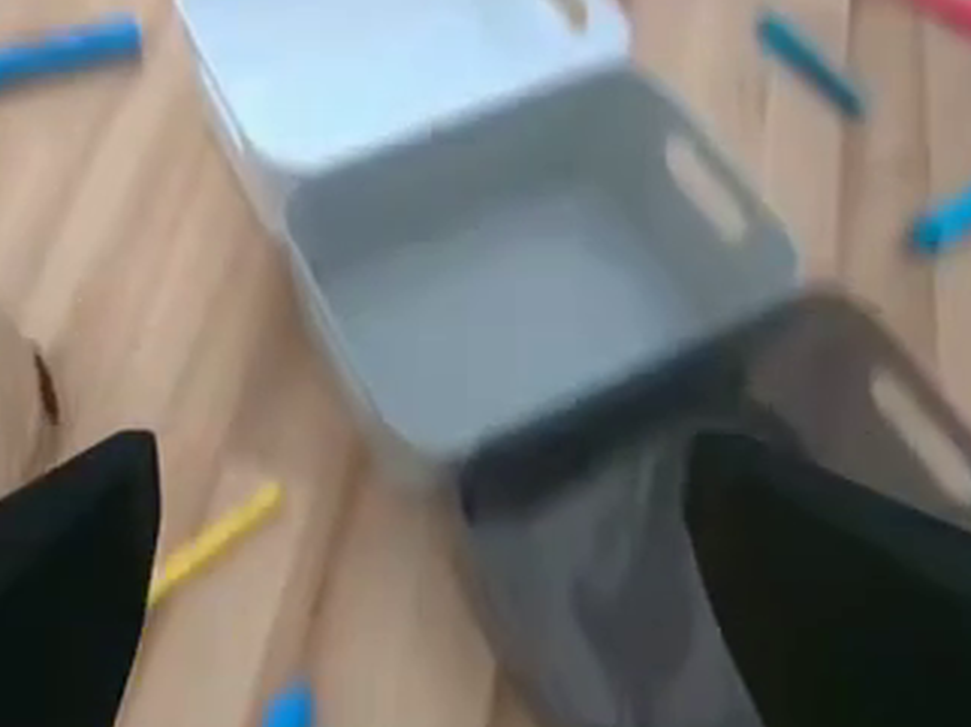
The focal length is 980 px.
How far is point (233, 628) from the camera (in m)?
0.405
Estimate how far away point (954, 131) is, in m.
0.553
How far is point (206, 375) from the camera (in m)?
0.461
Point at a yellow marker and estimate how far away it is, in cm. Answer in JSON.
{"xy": [245, 517], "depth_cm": 42.2}
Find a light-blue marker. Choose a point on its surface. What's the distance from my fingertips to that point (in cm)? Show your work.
Where the fingertips would meet: at (434, 482), depth: about 11.0 cm
Light-blue marker: at (779, 34), depth: about 57.8 cm
Ahead = object depth - fingertip depth = 57.8 - 11.0 = 46.8 cm
Right of the fingertips: about 24.9 cm
Down from the fingertips: about -18.3 cm
Distance = sqrt(ahead^2 + right^2 + down^2) = sqrt(46.8^2 + 24.9^2 + (-18.3)^2) = 56.1 cm
